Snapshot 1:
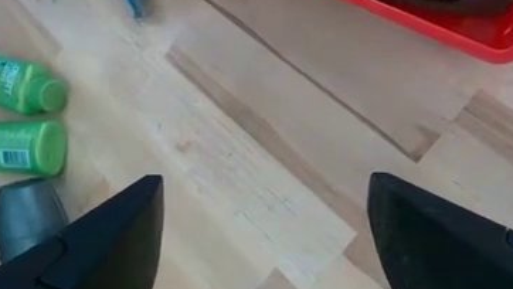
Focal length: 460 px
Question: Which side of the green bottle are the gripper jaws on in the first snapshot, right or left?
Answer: right

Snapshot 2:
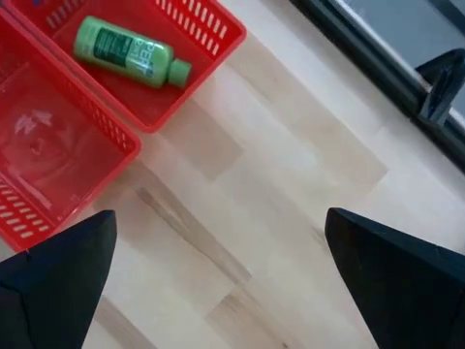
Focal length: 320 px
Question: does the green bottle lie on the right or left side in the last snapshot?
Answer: left

